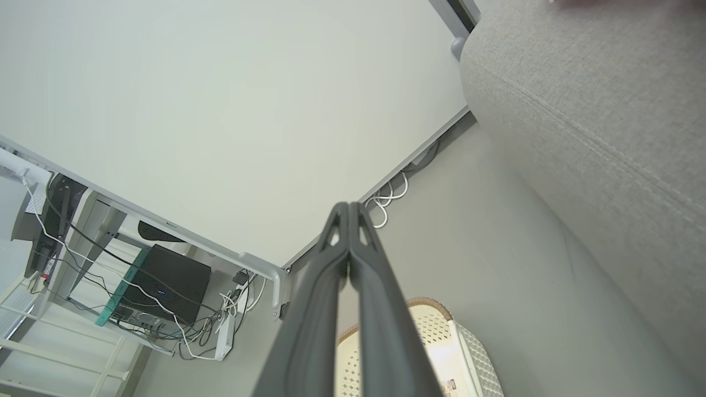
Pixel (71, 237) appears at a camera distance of 97.3 cm.
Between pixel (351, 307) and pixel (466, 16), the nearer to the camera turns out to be pixel (466, 16).
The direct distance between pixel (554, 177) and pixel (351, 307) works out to 62.3 cm.
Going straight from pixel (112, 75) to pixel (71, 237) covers 75.7 cm.
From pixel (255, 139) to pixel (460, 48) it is 57.5 cm.
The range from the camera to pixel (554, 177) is 24.5 cm.
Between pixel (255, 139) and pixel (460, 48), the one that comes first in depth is pixel (460, 48).
